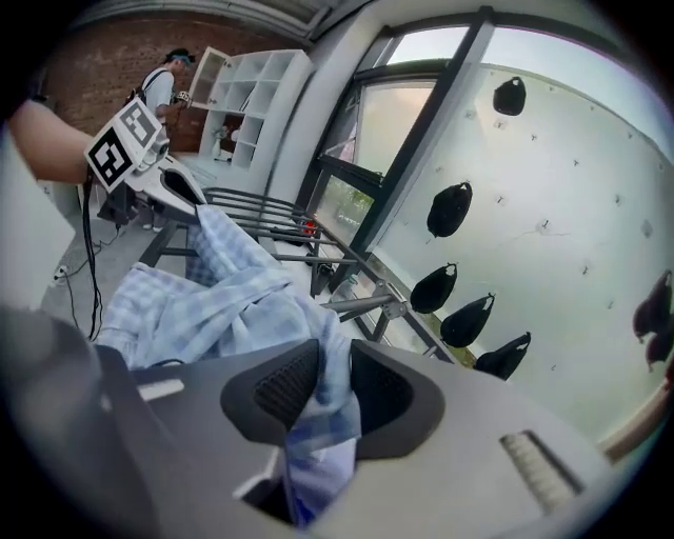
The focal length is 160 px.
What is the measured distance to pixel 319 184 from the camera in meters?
1.44

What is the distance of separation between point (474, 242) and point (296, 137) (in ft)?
4.75

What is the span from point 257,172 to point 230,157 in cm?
64.8

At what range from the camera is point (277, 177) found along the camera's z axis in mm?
1339

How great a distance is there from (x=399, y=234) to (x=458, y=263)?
1.043 ft

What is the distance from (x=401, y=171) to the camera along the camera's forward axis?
2.138 ft

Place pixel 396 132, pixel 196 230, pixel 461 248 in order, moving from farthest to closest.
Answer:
pixel 396 132
pixel 461 248
pixel 196 230

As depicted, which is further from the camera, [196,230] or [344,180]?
[344,180]

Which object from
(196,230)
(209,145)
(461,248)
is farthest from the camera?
(209,145)

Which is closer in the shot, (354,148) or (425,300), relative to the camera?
(425,300)

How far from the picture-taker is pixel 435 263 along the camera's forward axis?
0.63 metres

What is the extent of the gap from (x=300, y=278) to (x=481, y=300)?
0.98 metres

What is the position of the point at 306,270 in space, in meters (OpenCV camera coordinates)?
(-0.203, 0.052, 1.148)

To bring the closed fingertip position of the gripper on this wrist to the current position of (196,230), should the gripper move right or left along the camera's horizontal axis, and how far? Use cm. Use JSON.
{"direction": "left", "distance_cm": 20.6}

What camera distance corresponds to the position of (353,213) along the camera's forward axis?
1.15 m

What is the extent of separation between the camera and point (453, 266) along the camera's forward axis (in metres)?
0.57

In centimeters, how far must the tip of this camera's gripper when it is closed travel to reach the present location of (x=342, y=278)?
85.0

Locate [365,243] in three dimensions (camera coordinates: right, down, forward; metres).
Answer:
(0.168, -0.104, 0.853)

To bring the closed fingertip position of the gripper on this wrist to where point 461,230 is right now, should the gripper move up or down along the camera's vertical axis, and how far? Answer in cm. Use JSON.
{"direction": "up", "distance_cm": 18.7}

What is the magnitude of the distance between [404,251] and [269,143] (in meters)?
1.45

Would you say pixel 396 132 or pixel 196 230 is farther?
pixel 396 132

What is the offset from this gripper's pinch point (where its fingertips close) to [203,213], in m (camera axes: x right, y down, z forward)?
(-0.197, -0.130, 0.095)

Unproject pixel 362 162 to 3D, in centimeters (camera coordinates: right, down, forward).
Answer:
(21.5, -77.2, 110.4)

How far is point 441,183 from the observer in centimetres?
59.5

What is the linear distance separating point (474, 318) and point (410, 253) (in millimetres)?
400

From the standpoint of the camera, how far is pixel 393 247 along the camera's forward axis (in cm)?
80.7

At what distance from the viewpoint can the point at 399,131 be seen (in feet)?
2.62
